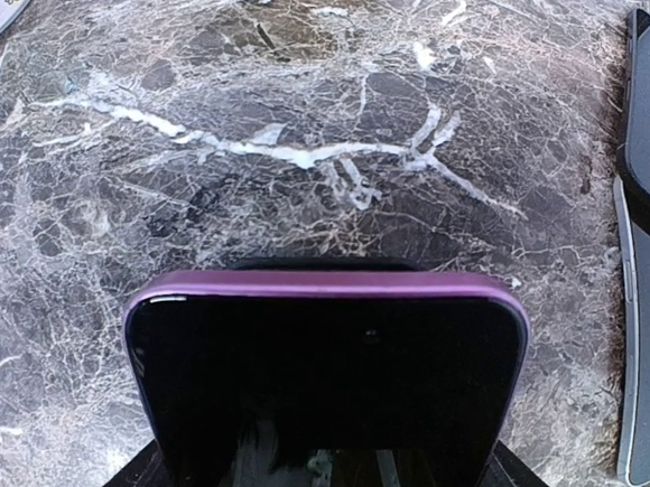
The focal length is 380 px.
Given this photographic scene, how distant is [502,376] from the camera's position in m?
0.059

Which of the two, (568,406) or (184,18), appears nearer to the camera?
(568,406)

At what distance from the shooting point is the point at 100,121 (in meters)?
0.142

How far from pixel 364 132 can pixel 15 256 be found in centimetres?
16.1

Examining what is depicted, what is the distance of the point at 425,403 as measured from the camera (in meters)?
0.062

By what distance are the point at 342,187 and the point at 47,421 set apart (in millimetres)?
158

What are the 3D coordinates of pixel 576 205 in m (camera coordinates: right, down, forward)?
(0.106, -0.017, 0.138)

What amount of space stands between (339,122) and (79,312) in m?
0.127

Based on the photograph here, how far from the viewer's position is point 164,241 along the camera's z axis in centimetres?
13.4

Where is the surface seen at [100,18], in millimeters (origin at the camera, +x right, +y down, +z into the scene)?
(-116, -117, 152)

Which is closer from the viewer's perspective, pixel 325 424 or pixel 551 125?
pixel 325 424

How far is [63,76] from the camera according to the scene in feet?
0.481

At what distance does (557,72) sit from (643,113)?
0.154 ft

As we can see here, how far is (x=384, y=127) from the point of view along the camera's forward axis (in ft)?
0.465

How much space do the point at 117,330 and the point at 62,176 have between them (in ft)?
0.237

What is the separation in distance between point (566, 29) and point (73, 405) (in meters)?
0.293

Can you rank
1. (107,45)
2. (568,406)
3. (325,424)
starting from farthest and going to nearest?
1. (107,45)
2. (568,406)
3. (325,424)

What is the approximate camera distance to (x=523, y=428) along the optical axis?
0.124 metres

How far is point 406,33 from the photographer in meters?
0.149

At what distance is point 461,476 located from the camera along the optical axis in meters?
0.068

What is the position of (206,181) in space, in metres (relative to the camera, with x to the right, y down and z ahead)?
(-0.044, -0.023, 0.138)

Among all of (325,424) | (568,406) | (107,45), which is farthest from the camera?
(107,45)

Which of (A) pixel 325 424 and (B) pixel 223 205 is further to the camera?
(B) pixel 223 205
